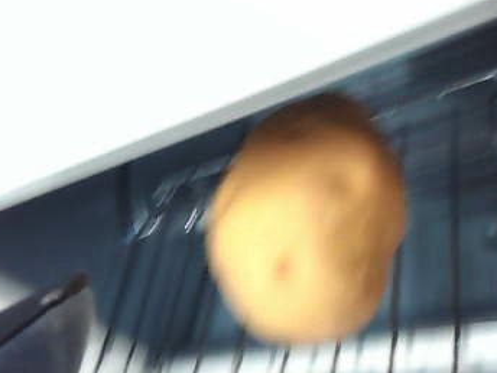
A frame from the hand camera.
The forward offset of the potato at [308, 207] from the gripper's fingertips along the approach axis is 2.3 in.
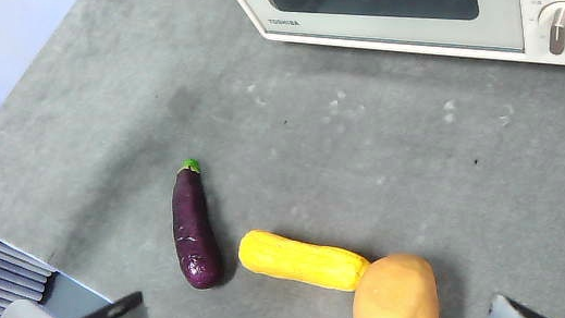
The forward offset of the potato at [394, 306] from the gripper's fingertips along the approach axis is 7.2 in.
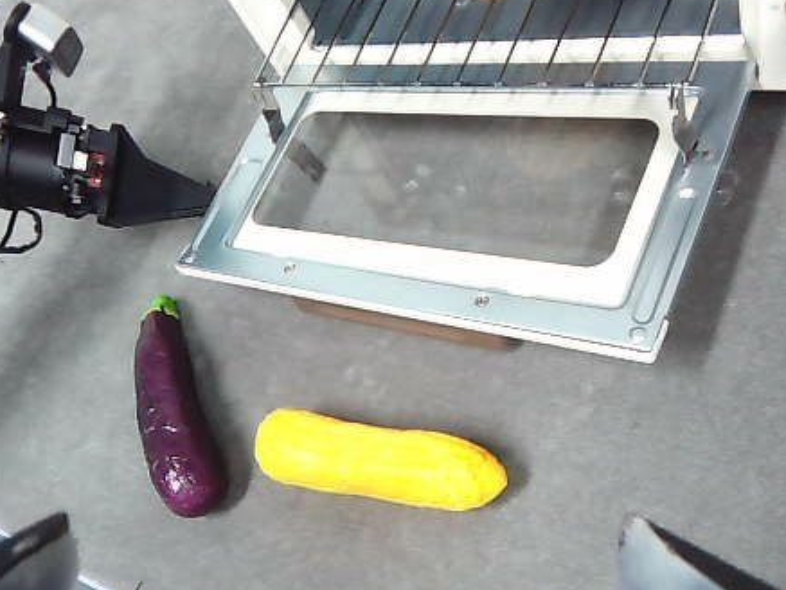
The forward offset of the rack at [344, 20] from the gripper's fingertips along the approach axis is 16.6 in.
